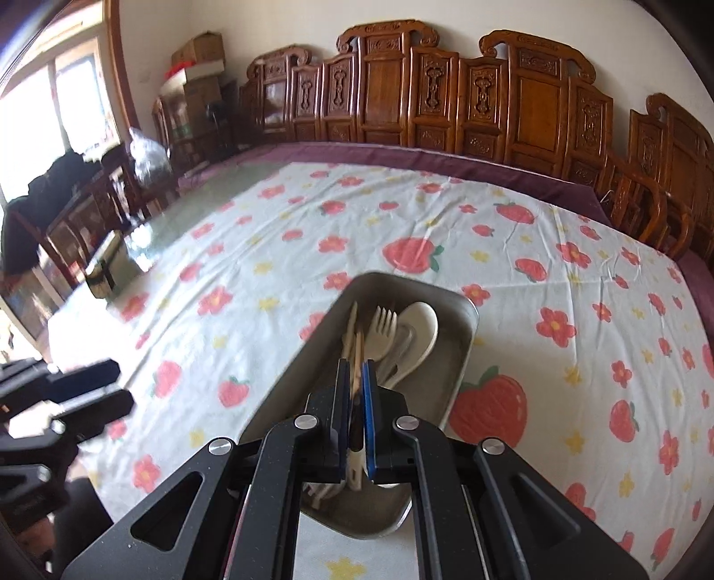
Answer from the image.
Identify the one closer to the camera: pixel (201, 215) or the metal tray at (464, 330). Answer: The metal tray at (464, 330)
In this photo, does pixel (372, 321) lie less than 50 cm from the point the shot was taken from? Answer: Yes
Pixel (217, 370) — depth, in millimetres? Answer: 261 mm
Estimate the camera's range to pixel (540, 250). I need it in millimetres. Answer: 347 mm
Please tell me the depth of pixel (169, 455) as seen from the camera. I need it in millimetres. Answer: 192 mm
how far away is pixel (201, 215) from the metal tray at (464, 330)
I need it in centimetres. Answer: 59.9 cm
